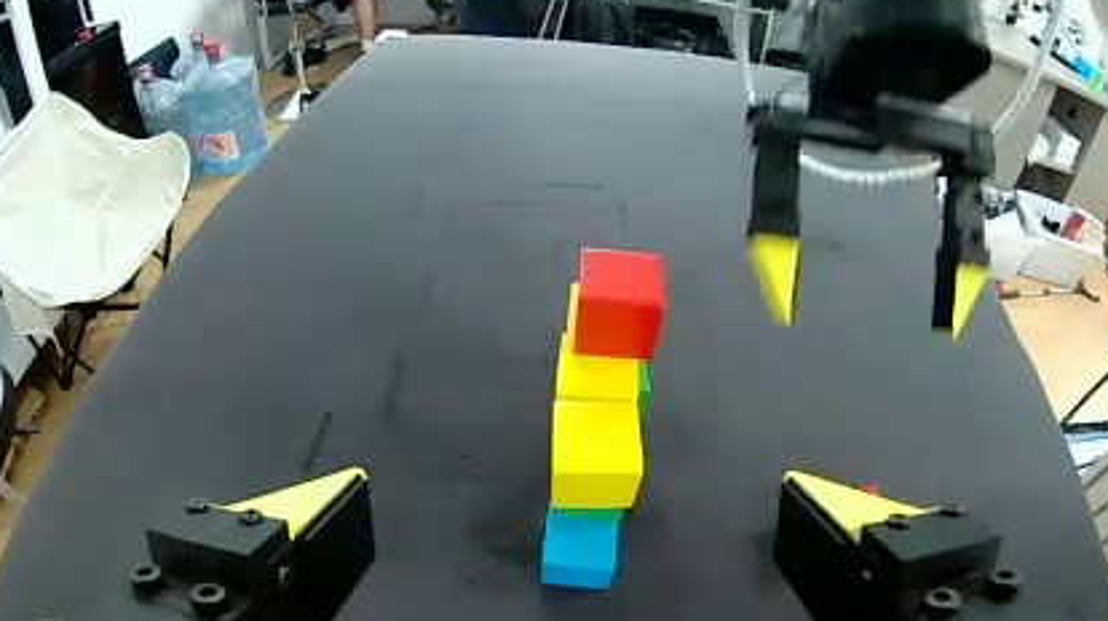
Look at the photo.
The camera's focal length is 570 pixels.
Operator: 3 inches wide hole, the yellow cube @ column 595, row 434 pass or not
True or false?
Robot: true
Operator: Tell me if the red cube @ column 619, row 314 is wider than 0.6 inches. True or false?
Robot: true
